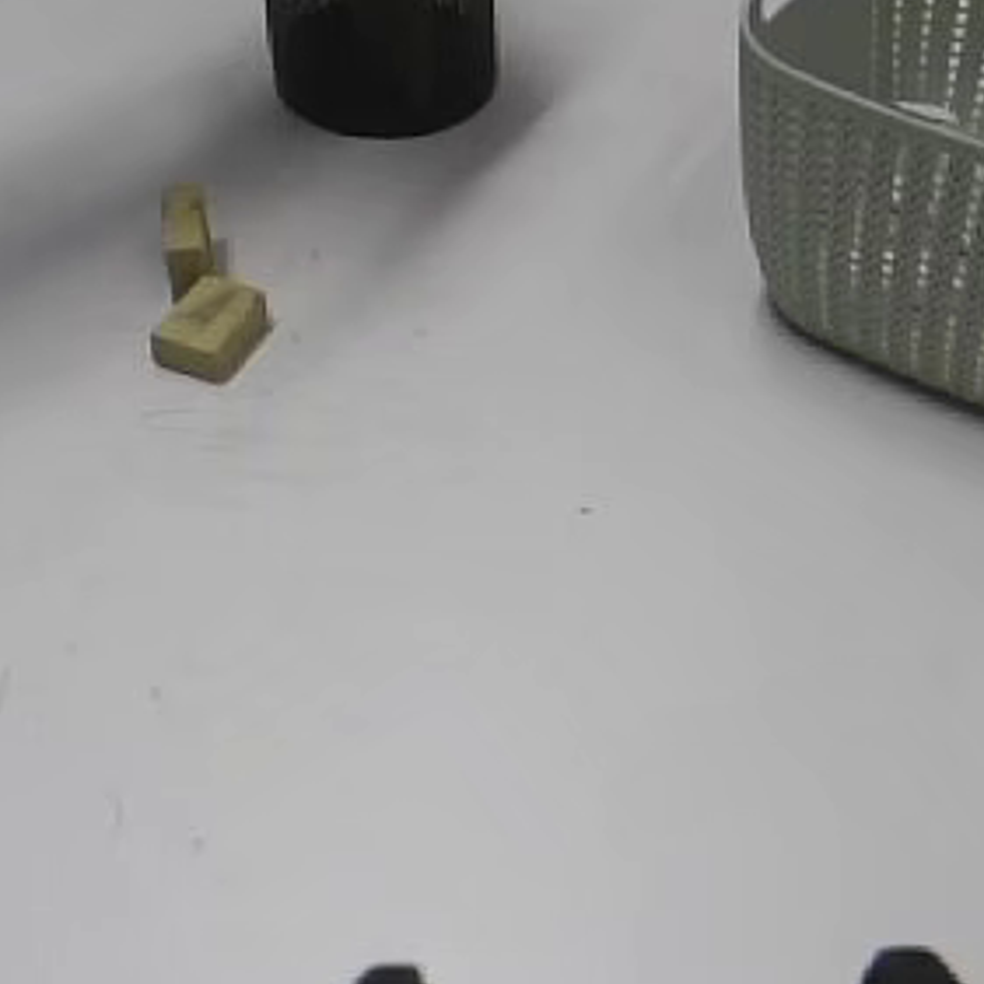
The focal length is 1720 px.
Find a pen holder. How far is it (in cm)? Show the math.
Position in the image: (383, 33)
Edge pixels: (271, 49), (495, 49)
Size in pixels = 495 − 271 = 224 px
True size ≈ 7.5 cm
Distance = focal length × true size ÷ size in pixels = 1720 × 7.5 ÷ 224 = 57.6 cm
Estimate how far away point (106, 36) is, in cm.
61.6
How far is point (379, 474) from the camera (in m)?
0.483
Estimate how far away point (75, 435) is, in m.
0.486
